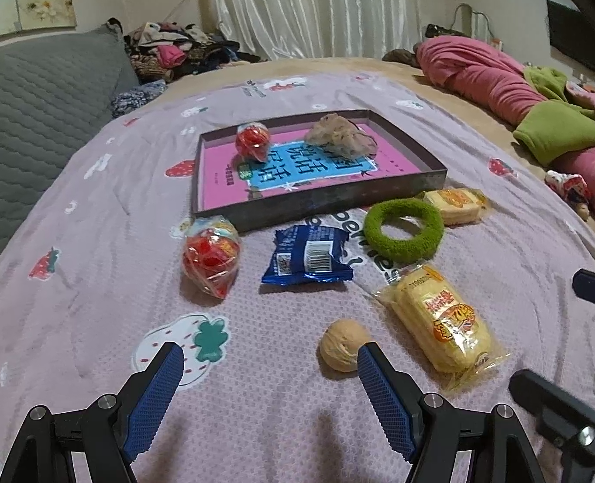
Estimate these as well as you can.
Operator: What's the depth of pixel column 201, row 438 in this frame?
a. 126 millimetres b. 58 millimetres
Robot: a
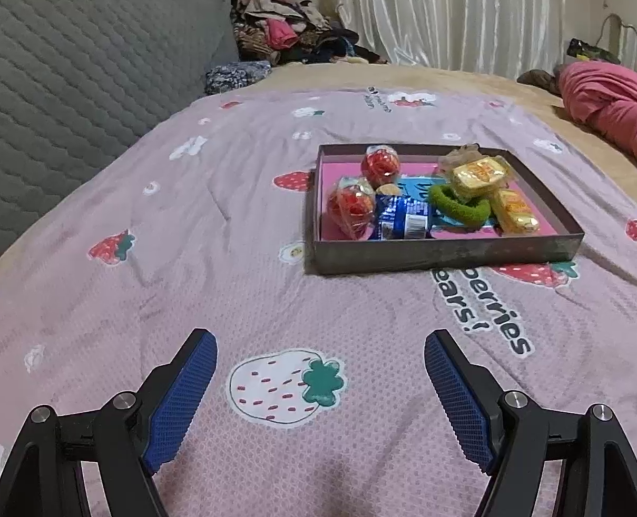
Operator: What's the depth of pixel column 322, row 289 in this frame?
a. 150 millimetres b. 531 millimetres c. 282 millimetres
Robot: c
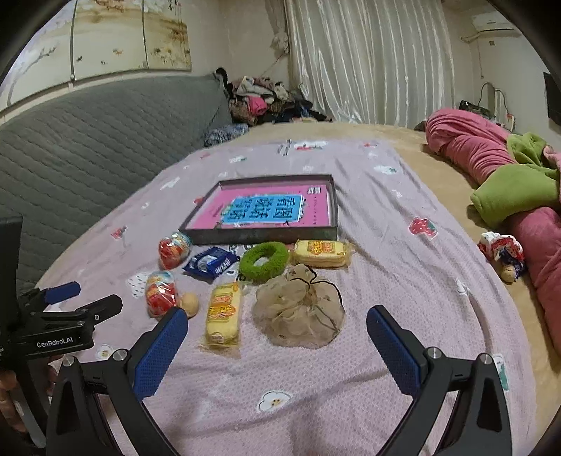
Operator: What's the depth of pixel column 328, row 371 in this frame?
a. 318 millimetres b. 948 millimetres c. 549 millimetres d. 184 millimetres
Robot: d
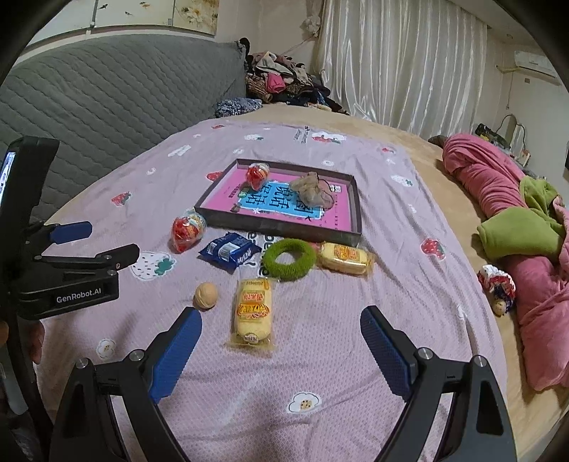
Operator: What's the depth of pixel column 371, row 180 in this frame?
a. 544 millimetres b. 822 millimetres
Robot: a
